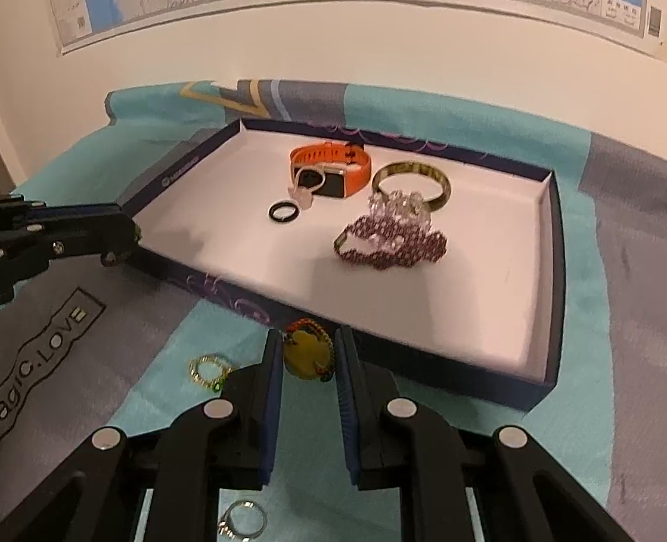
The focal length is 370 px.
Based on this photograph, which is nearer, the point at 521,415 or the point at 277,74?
the point at 521,415

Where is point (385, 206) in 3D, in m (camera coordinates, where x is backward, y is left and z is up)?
(-0.240, -0.035, 0.043)

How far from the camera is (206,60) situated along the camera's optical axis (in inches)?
15.83

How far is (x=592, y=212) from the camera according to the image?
0.245 m

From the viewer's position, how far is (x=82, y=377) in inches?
7.02

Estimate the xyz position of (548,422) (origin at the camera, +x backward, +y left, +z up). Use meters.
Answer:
(-0.149, -0.109, -0.077)

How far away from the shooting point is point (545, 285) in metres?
0.200

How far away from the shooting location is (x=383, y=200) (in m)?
0.245

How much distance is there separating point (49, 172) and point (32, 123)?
0.664 meters

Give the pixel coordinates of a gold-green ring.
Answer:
(209, 370)

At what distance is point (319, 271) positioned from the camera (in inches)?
9.01

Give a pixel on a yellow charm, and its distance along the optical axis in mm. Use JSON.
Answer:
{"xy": [307, 358], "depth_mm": 120}

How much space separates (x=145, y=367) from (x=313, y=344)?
0.123 meters

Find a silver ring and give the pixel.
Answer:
(243,521)

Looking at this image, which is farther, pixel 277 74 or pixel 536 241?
pixel 277 74

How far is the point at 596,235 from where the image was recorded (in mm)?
231

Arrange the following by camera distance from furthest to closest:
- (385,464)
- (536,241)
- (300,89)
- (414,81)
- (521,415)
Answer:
(300,89) → (414,81) → (536,241) → (521,415) → (385,464)

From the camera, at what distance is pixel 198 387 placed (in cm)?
17.7

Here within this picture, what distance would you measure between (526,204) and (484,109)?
11.1 centimetres

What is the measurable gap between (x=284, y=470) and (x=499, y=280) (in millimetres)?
165
